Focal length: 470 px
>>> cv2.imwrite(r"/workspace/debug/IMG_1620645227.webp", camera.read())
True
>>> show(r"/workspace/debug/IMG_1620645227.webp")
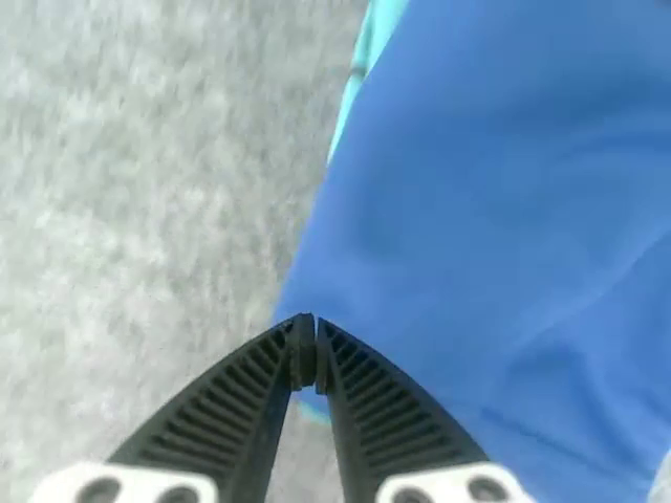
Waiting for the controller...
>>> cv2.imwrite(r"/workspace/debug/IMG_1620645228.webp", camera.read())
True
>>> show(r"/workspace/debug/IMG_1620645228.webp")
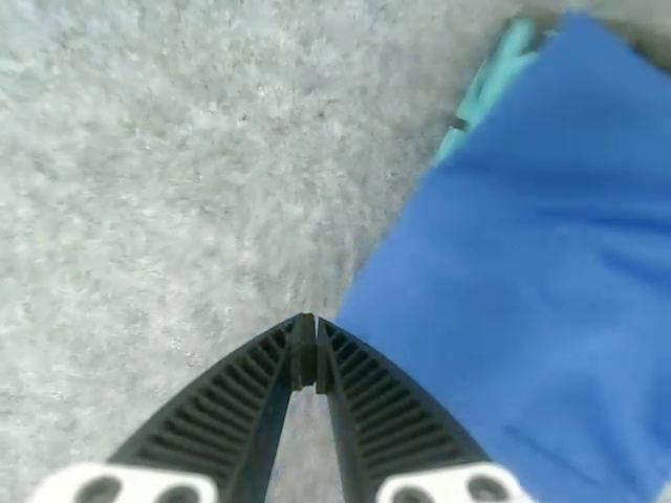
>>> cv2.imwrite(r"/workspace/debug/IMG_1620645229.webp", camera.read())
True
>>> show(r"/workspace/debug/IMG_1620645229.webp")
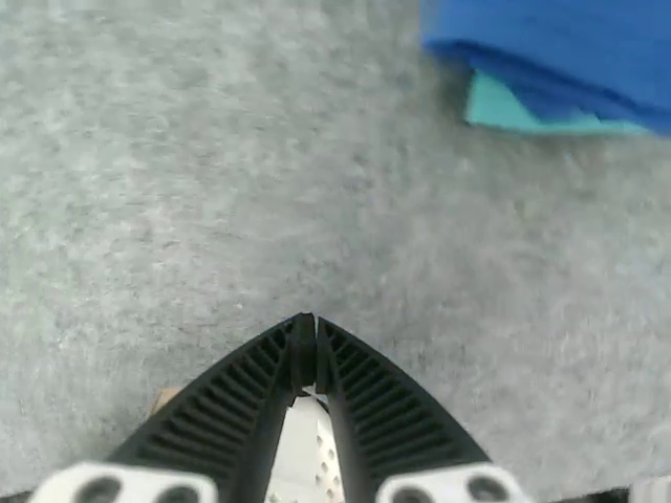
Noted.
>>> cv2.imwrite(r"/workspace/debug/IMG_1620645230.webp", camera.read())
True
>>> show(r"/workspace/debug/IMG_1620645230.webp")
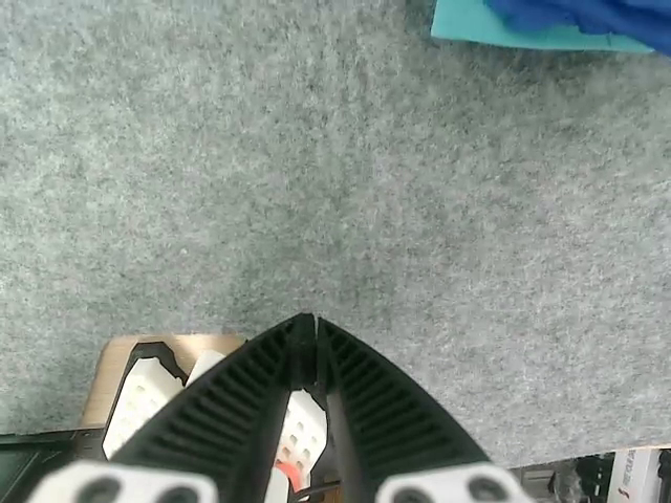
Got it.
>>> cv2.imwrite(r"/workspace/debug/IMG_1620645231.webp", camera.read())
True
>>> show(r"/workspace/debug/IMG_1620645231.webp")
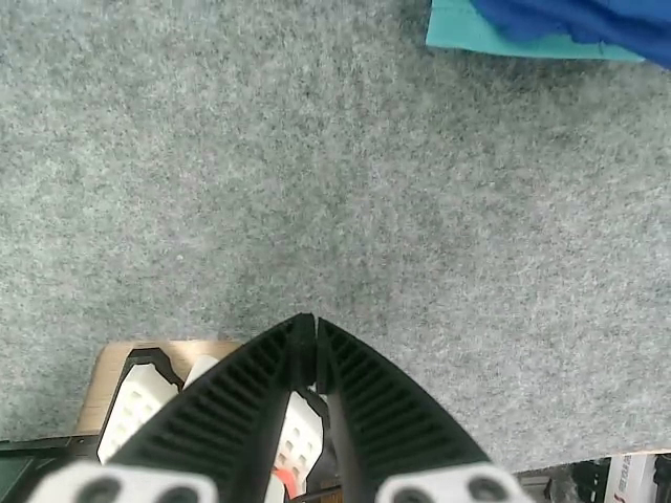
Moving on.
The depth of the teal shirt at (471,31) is 14.9cm.
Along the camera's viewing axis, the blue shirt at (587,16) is 13.1cm out.
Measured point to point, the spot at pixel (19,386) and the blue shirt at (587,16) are 28.6cm apart.
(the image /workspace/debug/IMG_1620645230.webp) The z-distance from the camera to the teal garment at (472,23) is 14.8cm.
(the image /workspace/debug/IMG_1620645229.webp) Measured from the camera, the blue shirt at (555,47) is 14.4cm away.
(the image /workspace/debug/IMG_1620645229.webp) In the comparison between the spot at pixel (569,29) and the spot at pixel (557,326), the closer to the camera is the spot at pixel (569,29).
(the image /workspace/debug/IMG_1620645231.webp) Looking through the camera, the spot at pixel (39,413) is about 24.4cm away.
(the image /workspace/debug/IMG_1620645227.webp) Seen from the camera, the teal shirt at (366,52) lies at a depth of 17.7cm.
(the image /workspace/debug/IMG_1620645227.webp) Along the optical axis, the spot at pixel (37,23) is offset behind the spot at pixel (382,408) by 7.9cm.
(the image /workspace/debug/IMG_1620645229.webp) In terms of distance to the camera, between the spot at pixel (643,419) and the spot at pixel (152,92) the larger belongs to the spot at pixel (643,419).
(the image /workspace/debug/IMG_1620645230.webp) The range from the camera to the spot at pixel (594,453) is 25.5cm.
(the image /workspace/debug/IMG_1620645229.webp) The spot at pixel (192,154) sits 20.5cm from the camera.
